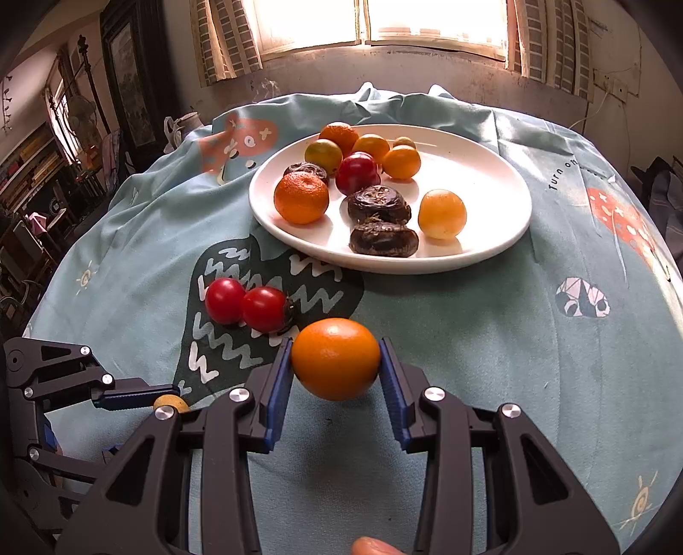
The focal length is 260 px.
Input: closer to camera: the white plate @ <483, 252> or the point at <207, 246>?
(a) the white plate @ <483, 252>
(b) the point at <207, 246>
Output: (a) the white plate @ <483, 252>
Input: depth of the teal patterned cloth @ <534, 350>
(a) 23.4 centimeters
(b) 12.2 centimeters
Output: (b) 12.2 centimeters
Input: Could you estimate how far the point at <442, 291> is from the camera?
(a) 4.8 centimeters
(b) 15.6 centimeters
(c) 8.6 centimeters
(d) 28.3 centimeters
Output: (b) 15.6 centimeters
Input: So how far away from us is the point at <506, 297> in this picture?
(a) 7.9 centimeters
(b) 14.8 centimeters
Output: (b) 14.8 centimeters
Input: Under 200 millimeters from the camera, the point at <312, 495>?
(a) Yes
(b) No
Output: (a) Yes
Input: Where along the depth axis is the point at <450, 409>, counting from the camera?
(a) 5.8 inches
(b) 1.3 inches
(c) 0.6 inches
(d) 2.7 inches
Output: (d) 2.7 inches
